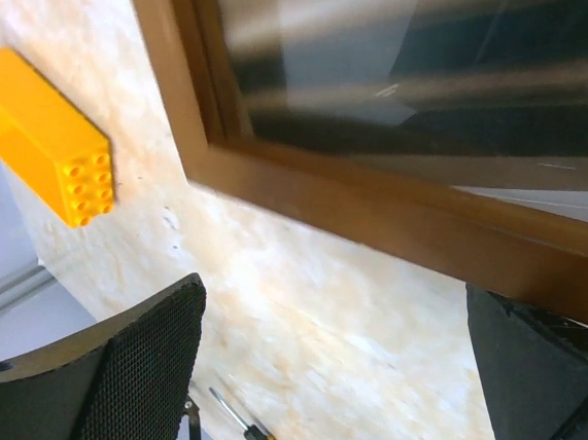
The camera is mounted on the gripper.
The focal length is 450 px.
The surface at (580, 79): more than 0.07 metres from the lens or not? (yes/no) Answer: Yes.
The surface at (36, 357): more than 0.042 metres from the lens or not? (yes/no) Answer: Yes.
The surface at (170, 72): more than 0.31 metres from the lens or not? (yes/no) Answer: No.
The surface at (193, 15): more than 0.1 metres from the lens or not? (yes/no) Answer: Yes.
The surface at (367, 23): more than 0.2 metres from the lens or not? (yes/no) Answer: No.
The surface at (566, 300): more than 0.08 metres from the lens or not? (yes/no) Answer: Yes.
